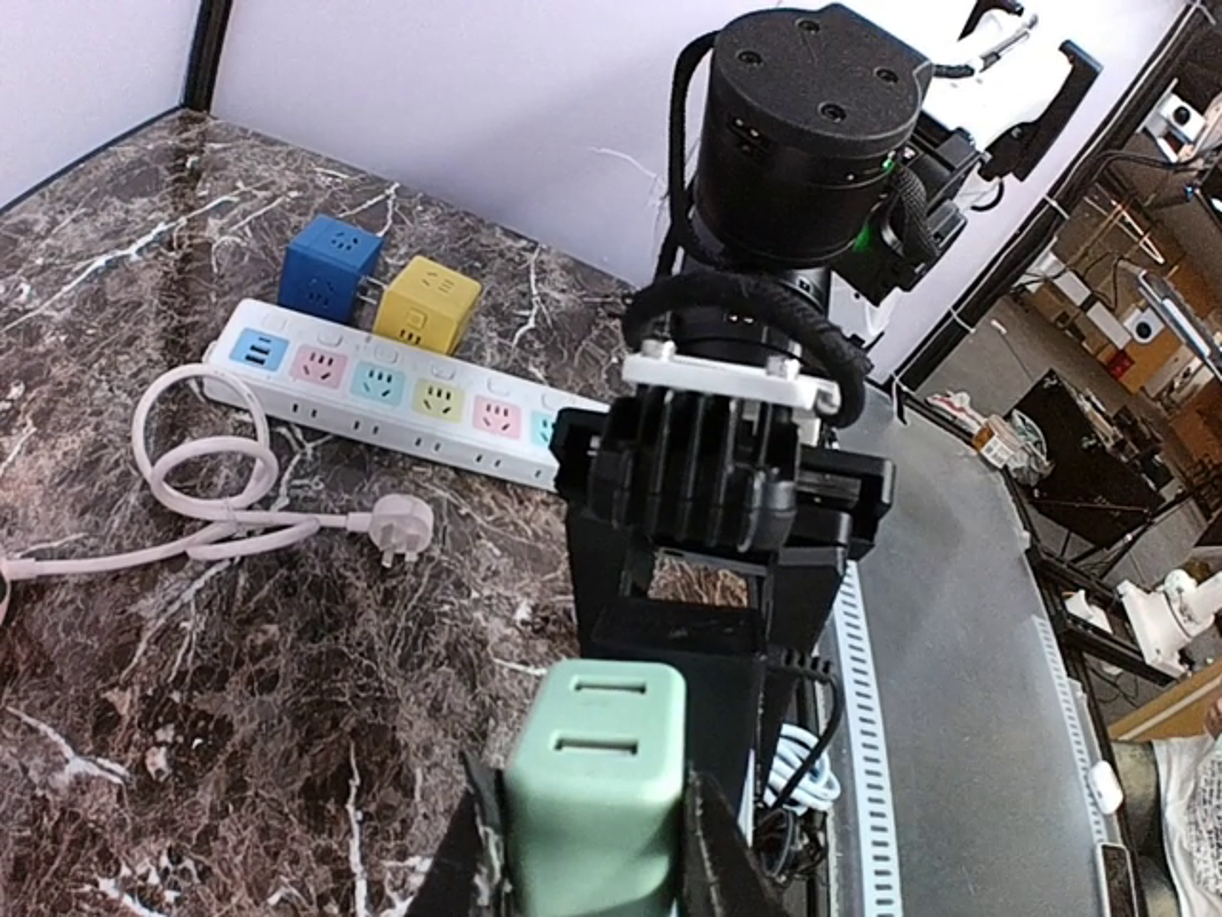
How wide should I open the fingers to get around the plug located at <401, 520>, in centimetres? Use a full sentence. Edge to edge, the plug located at <401, 520> spans 3.6 cm.
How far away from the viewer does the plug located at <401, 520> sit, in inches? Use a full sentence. The camera is separated from the plug located at <401, 520> by 13.9 in.
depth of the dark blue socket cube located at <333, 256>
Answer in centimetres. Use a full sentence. The camera is separated from the dark blue socket cube located at <333, 256> by 43.0 cm.
